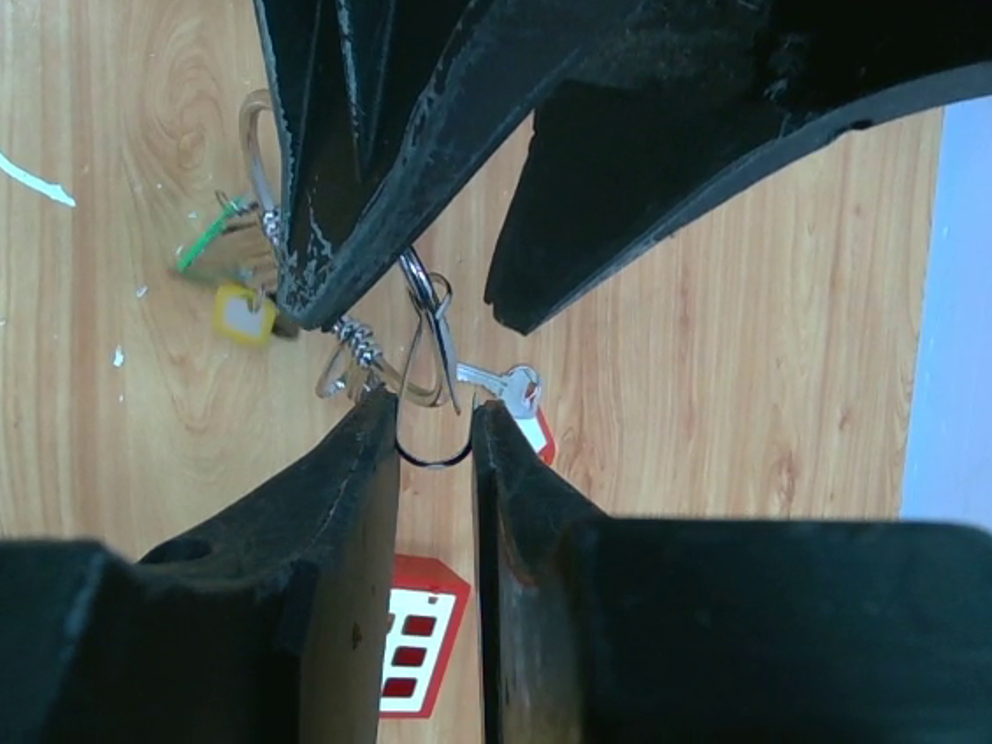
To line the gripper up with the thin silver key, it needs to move 0.032m to the right.
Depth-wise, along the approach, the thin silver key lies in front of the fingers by 0.136m.
